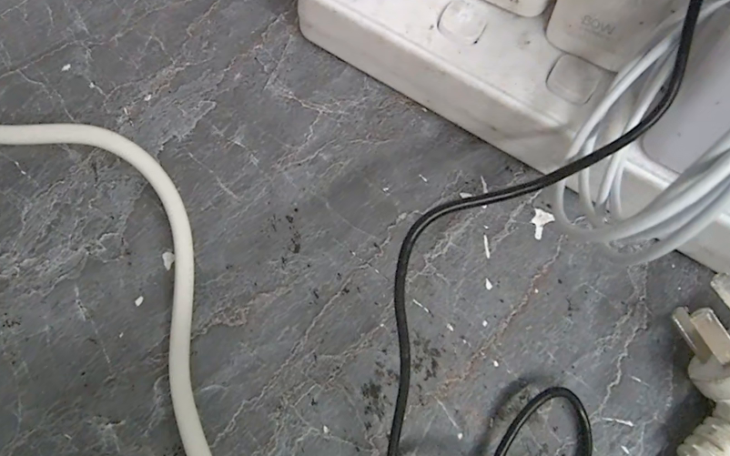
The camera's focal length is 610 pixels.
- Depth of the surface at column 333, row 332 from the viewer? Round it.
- Maybe 0.21 m.
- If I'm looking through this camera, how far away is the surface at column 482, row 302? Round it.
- Close to 0.22 m.
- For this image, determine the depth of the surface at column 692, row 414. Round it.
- Roughly 0.21 m from the viewpoint.
